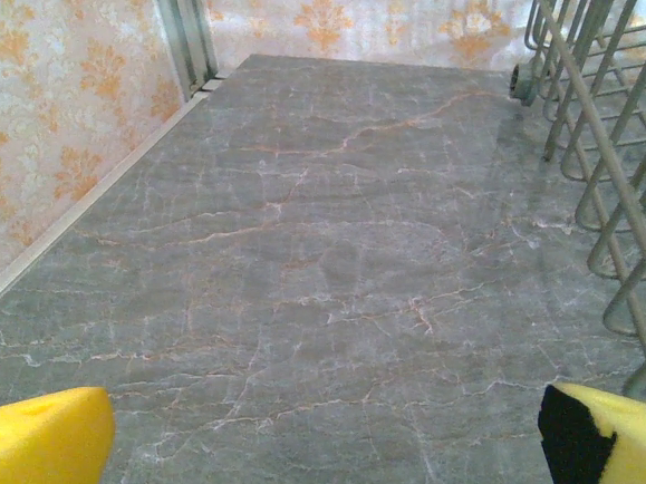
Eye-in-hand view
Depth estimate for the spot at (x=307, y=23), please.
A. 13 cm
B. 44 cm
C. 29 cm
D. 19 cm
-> B
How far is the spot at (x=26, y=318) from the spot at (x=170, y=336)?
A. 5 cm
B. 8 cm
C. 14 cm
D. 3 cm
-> B
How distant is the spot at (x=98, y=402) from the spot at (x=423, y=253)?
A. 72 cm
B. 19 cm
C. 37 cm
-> B
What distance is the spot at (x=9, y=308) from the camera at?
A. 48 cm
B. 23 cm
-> B
